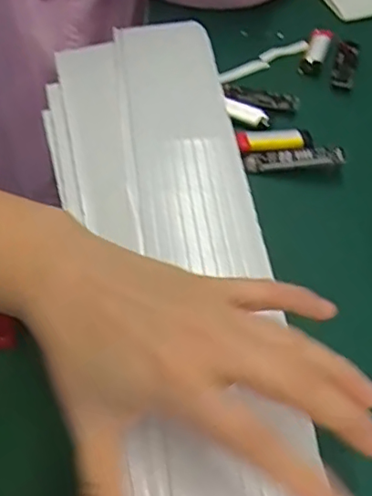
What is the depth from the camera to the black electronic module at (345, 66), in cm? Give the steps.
Edges: (349, 41), (340, 90)
Real span across the line of sight ≈ 4.2 cm
Span in pixels = sqrt((349 - 340)^2 + (90 - 41)^2) = 50 px
Focal length ≈ 570 px
Distance from the camera = focal length * real span / span in pixels = 570 * 4.2 / 50 = 47.9 cm
